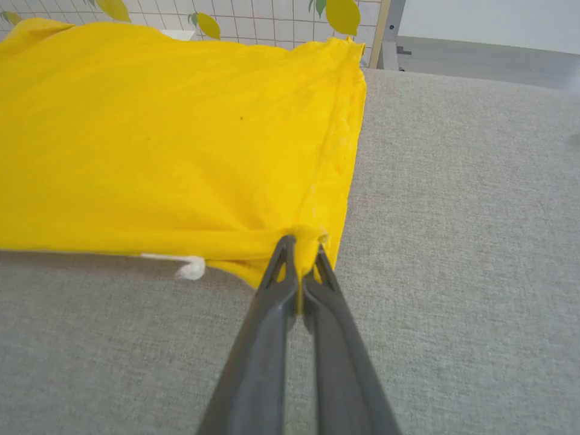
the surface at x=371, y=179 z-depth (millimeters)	207
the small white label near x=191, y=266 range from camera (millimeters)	164
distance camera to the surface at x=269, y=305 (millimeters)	75
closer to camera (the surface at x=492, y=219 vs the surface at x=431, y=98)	surface at x=492, y=219
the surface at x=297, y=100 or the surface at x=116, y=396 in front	surface at x=116, y=396
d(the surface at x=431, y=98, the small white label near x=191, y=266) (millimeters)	246
